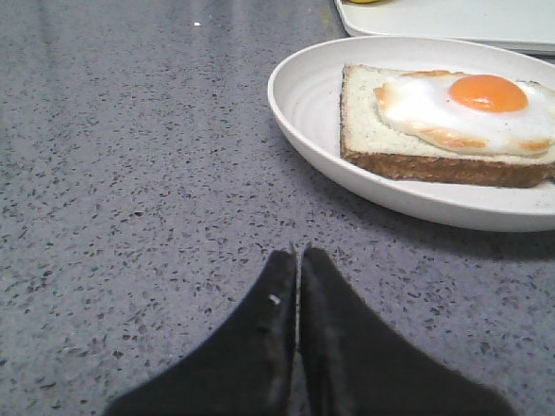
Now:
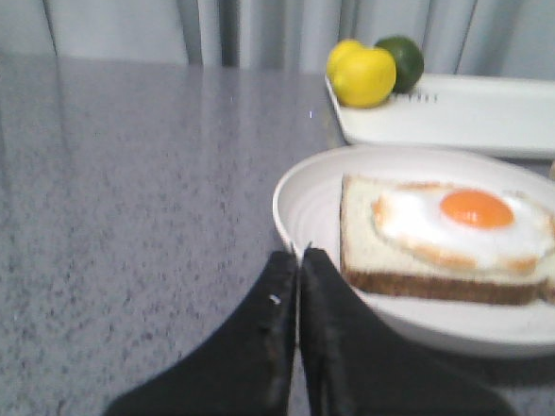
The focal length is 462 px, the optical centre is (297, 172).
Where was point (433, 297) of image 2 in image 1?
[438, 181]
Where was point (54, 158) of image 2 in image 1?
[31, 49]
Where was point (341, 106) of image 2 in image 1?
[342, 0]
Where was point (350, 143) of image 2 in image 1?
[352, 35]
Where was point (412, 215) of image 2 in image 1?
[418, 99]
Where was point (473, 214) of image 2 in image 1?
[484, 100]
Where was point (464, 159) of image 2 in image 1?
[476, 47]
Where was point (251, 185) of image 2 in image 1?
[245, 76]
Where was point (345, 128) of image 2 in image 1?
[347, 21]
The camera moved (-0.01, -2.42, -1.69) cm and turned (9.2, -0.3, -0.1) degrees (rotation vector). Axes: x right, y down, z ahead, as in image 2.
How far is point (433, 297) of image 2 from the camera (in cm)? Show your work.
In image 1: (438, 181)
Lens distortion: small
Without the rotation = (438, 181) rotated by (-9.2, 0.3, 0.1) degrees = (443, 256)
Shift in y = 256 − 297 = -41 px
Pixels from centre = 256 − 172 = 84 px
Depth = (focal length × move down − pixels from centre × move ahead) / shift = (462 × (-2.42) − 84 × (-1.69)) / (-41) = (-1118.04 − (-141.96)) / (-41) = -976.08 / (-41) = 23.8 cm
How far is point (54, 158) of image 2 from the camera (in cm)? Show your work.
In image 1: (31, 49)
Lens distortion: small
Without the rotation = (31, 49) rotated by (-9.2, 0.3, 0.1) degrees = (42, 126)
Shift in y = 126 − 158 = -32 px
Pixels from centre = 126 − 172 = -46 px
Depth = (focal length × move down − pixels from centre × move ahead) / shift = (462 × (-2.42) − (-46) × (-1.69)) / (-32) = (-1118.04 − 77.74) / (-32) = -1195.78 / (-32) = 37.4 cm
